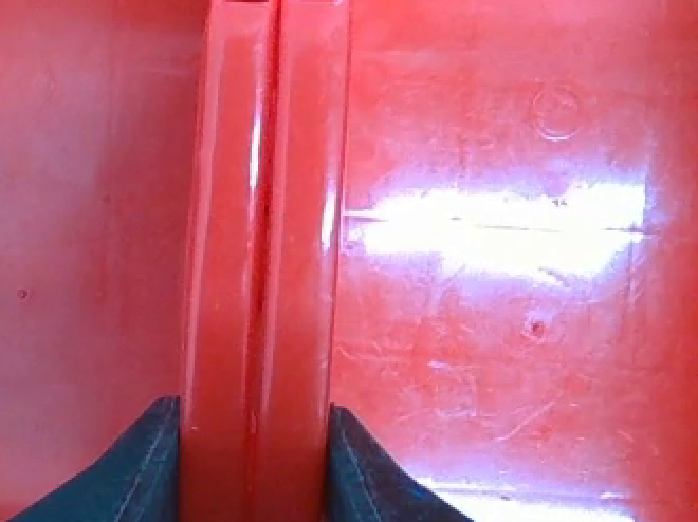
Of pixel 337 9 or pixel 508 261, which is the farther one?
pixel 508 261

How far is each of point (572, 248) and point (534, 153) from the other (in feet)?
0.085

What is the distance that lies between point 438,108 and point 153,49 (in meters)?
0.072

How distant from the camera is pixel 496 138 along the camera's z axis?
0.705 feet

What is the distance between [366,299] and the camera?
0.683 feet

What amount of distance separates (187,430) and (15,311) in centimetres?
11.0

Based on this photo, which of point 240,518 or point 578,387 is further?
point 578,387

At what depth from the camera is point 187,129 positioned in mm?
206

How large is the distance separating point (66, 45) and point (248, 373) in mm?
127

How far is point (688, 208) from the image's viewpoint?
222 mm

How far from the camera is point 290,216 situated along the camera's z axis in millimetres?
120

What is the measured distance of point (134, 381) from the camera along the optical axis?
0.201 meters

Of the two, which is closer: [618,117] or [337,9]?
[337,9]

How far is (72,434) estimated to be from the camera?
0.200m

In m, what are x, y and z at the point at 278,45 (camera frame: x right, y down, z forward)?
(-0.010, -0.031, 0.122)

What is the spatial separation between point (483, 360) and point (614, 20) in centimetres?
9.1

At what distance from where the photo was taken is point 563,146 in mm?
217

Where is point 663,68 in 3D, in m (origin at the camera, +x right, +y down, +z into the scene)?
(0.078, -0.048, 0.220)

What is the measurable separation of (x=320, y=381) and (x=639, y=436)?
13.1cm

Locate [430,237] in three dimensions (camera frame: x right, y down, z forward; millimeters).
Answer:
(20, -6, 212)

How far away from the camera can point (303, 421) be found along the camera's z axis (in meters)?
0.118
